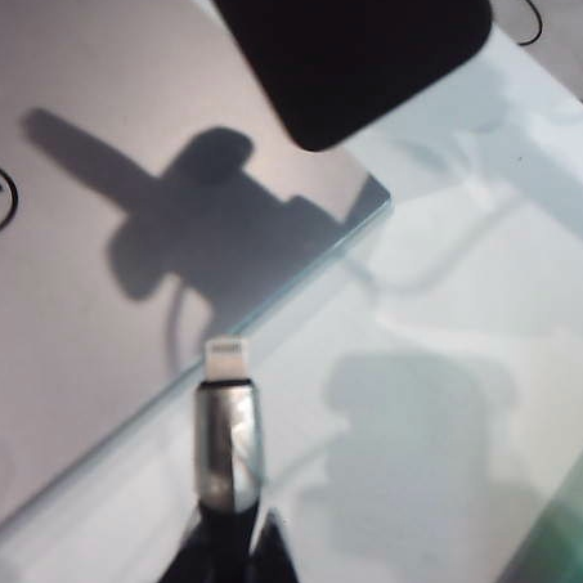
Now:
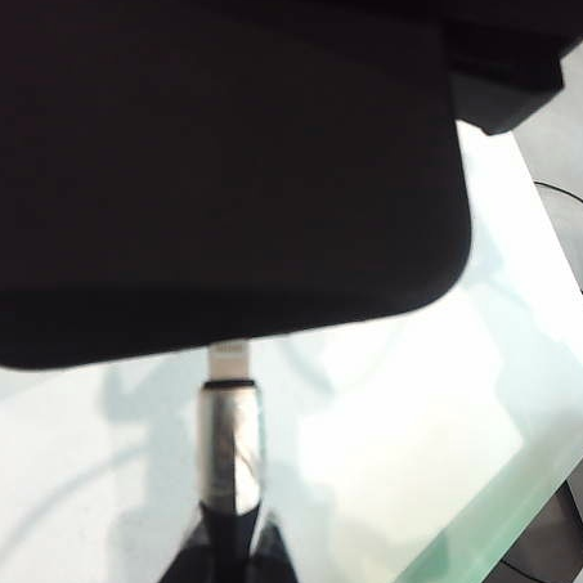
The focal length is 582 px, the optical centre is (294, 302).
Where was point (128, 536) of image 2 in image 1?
[301, 506]
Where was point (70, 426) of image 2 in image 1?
hidden
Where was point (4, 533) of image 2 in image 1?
hidden
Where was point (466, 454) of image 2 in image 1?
out of view
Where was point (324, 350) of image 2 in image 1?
[417, 318]
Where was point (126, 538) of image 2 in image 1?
[301, 508]
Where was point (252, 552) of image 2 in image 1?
on the gripper
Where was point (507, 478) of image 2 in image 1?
out of view
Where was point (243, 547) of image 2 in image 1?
on the gripper
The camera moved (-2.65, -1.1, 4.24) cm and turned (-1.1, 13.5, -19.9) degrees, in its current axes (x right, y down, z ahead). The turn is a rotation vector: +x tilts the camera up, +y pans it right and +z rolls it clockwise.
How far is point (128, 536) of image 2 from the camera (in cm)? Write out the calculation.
Match in image 1: (301, 506)
Lens distortion: small
With the camera's turn undone = (301, 506) rotated by (1.1, -13.5, 19.9) degrees = (93, 467)
Parallax in y = 467 - 536 = -69 px
Pixels from centre = 467 - 302 = 165 px
Depth = (focal length * move down - pixels from centre * move ahead) / parallax = (582 * (-1.1) - 165 * 4.24) / (-69) = (-640.2 - 699.6) / (-69) = -1339.8 / (-69) = 19.4 cm
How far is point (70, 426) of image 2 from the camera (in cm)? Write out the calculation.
Match in image 1: hidden, so can't triangulate
Estimated depth: about 19.4 cm
